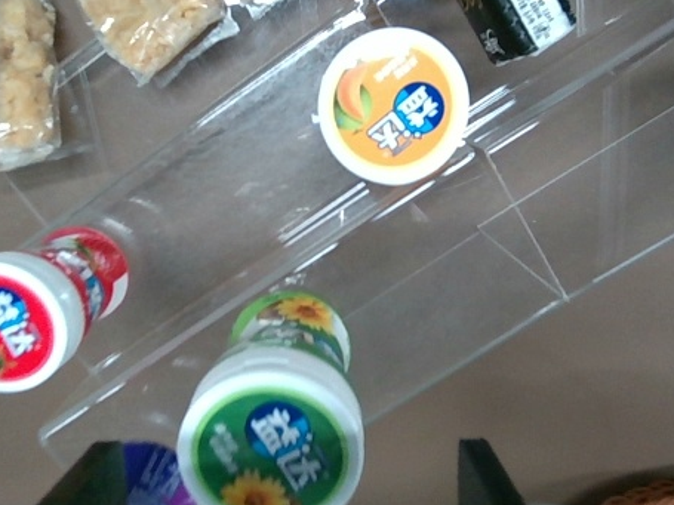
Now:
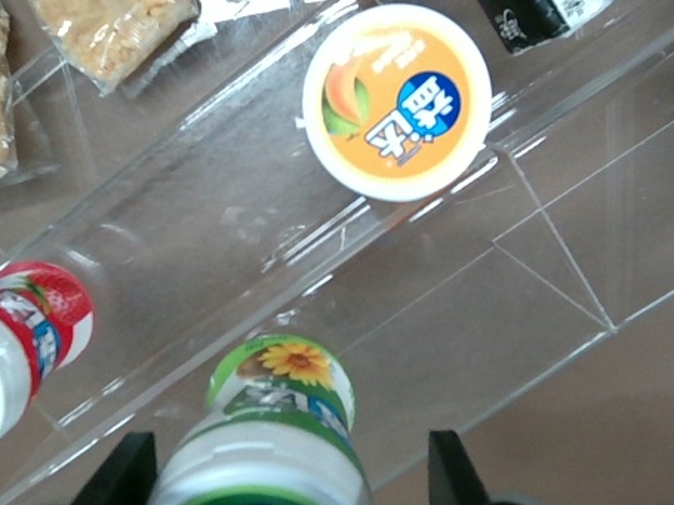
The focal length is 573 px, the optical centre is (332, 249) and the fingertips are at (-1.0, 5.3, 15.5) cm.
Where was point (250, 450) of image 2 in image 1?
[271, 363]
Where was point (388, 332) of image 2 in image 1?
[381, 295]
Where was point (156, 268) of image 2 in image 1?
[183, 237]
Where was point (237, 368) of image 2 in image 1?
[257, 314]
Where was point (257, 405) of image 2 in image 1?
[275, 337]
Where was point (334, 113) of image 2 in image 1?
[342, 112]
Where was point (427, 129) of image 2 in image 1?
[416, 128]
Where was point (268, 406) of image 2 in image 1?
[284, 338]
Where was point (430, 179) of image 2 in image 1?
[417, 168]
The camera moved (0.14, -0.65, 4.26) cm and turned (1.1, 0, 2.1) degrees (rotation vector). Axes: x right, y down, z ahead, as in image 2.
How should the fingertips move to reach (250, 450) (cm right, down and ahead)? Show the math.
In image 1: (271, 363)
Lens distortion: small
Corrected for the turn = (271, 363) rotated by (-1.1, 0, -2.1) degrees = (275, 377)
Shift in y = 377 − 450 = -73 px
Pixels from centre = 377 − 249 = 128 px
Depth = (focal length × move down − pixels from centre × move ahead) ÷ shift = (573 × (-0.65) − 128 × 4.26) ÷ (-73) = (-372.45 − 545.28) ÷ (-73) = -917.73 ÷ (-73) = 12.6 cm
Right of the camera = (x − centre x) × depth ÷ focal length = (250 − 332) × 12.6 ÷ 573 = -1.8 cm
Down from the camera = (y − centre y) × depth ÷ focal length = (450 − 249) × 12.6 ÷ 573 = 4.4 cm
From the fingertips = (right, down, depth) − fingertips = (-1.8, 4.4, 12.6) − (-1.0, 5.3, 15.5) = (-0.8, -0.9, -2.9) cm
Between the fingers? maybe
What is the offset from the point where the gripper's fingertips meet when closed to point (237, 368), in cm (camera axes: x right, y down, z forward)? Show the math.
In image 1: (257, 314)
Lens distortion: small
Corrected for the turn = (257, 314) rotated by (-1.1, 0, -2.1) degrees = (259, 328)
Shift in y = 328 − 368 = -40 px
Pixels from centre = 328 − 249 = 79 px
Depth = (focal length × move down − pixels from centre × move ahead) ÷ shift = (573 × (-0.65) − 79 × 4.26) ÷ (-40) = (-372.45 − 336.54) ÷ (-40) = -708.99 ÷ (-40) = 17.7 cm
Right of the camera = (x − centre x) × depth ÷ focal length = (237 − 332) × 17.7 ÷ 573 = -2.9 cm
Down from the camera = (y − centre y) × depth ÷ focal length = (368 − 249) × 17.7 ÷ 573 = 3.7 cm
From the fingertips = (right, down, depth) − fingertips = (-2.9, 3.7, 17.7) − (-1.0, 5.3, 15.5) = (-1.9, -1.6, 2.2) cm
Between the fingers? no
